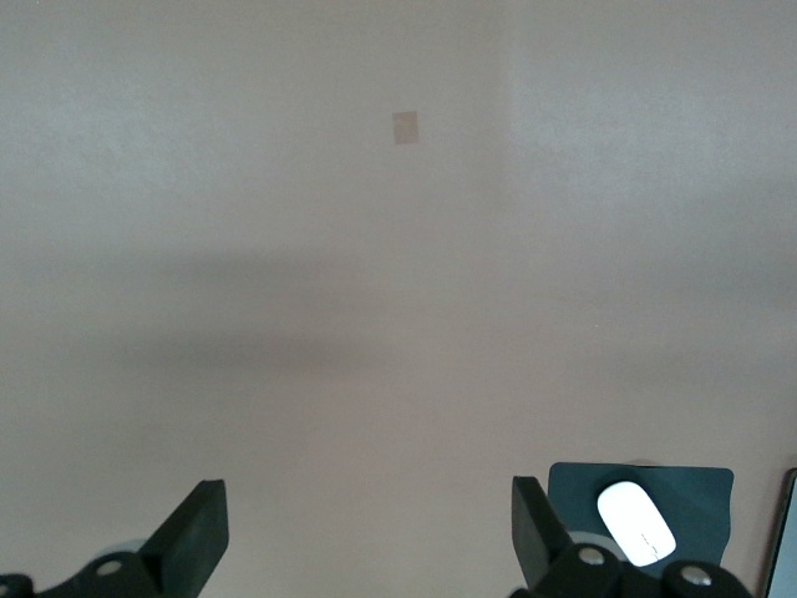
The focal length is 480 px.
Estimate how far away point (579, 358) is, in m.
0.515
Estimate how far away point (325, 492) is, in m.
0.567
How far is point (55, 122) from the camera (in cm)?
48.1
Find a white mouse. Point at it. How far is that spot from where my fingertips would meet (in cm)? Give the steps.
Where the fingertips would meet: pixel (372, 487), depth ≈ 16.4 cm
White mouse: pixel (631, 517), depth ≈ 53.2 cm
Ahead = object depth − fingertip depth = 53.2 − 16.4 = 36.8 cm
Right of the fingertips ≈ 26.5 cm
Down from the fingertips ≈ 17.5 cm
Distance = √(ahead² + right² + down²) = √(36.8² + 26.5² + 17.5²) = 48.6 cm
